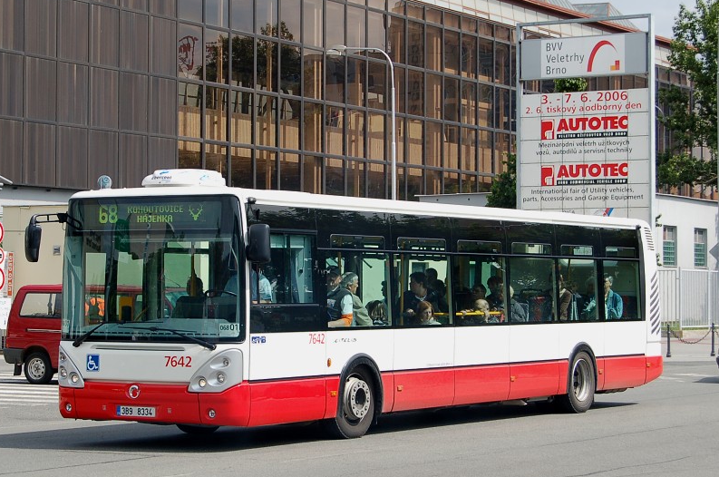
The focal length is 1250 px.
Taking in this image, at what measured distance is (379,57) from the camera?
56196 millimetres

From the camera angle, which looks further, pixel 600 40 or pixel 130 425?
pixel 600 40

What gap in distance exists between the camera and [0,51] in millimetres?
43038

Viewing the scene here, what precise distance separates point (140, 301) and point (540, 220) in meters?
6.80

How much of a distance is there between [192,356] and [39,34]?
110 ft

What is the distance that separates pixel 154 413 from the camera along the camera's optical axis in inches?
510

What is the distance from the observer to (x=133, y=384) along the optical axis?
13083mm

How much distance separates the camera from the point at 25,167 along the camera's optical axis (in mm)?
43905

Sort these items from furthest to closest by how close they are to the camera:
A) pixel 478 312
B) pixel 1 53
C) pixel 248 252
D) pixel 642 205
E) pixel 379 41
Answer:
pixel 379 41
pixel 1 53
pixel 642 205
pixel 478 312
pixel 248 252

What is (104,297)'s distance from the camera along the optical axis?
44.1 feet

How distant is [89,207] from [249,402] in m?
2.90

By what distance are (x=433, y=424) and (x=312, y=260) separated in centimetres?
382

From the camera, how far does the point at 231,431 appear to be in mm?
16024

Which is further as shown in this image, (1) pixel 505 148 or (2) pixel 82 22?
(1) pixel 505 148

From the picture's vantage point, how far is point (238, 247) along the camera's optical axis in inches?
509

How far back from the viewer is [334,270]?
46.3 feet

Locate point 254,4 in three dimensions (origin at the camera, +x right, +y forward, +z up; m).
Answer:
(-4.25, 50.59, 9.44)

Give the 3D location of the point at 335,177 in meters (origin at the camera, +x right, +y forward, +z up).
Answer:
(-1.07, 54.44, 2.66)

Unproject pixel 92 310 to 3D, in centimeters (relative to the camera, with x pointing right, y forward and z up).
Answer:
(-289, 1348, -78)

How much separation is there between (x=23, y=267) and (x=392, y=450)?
3244cm

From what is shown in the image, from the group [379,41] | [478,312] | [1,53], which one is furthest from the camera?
[379,41]

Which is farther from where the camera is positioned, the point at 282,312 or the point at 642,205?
the point at 642,205

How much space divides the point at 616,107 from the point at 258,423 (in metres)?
24.4
